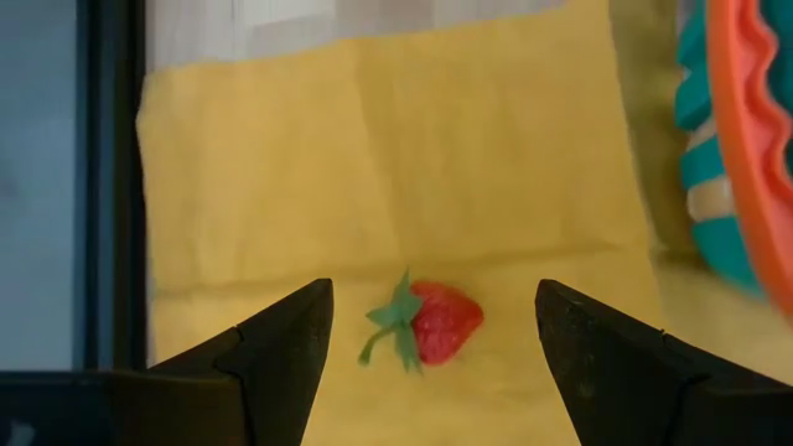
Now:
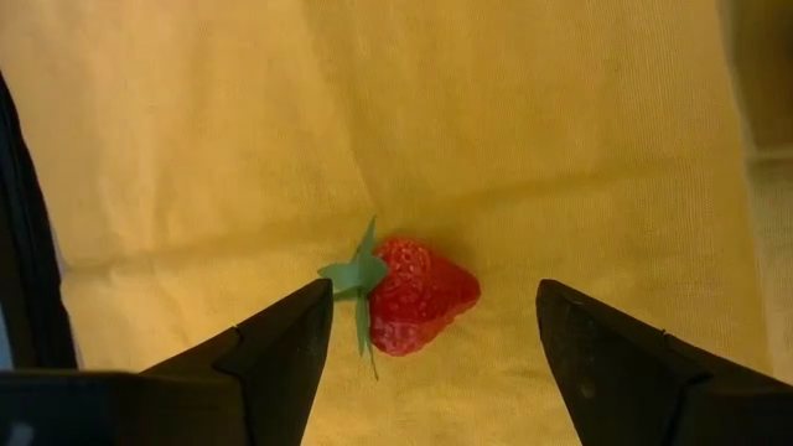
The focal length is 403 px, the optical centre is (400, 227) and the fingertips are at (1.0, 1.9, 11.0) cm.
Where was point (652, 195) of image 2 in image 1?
[595, 267]
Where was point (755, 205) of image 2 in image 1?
[655, 279]
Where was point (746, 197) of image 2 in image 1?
[651, 274]
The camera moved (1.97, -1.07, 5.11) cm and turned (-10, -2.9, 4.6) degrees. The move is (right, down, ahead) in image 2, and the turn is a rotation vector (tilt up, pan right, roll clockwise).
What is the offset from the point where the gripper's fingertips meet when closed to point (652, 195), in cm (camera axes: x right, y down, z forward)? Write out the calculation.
Same point in image 1: (595, 267)
Lens distortion: small
Corrected for the turn = (595, 267) rotated by (10, 2.9, -4.6) degrees = (621, 180)
Shift in x = 621 - 652 = -31 px
Pixels from centre = 621 - 400 = 221 px
Depth = (focal length * move right - pixels from centre * move ahead) / shift = (403 * 1.97 - 221 * 5.11) / (-31) = (793.91 - 1129.31) / (-31) = -335.4 / (-31) = 10.8 cm
Right of the camera = (x - centre x) * depth / focal length = (652 - 400) * 10.8 / 403 = 6.8 cm
Down from the camera = (y - centre y) * depth / focal length = (195 - 227) * 10.8 / 403 = -0.9 cm
Offset = (right, down, depth) - fingertips = (6.8, -0.9, 10.8) - (1.0, 1.9, 11.0) = (5.8, -2.8, -0.2) cm
Between the fingers? no
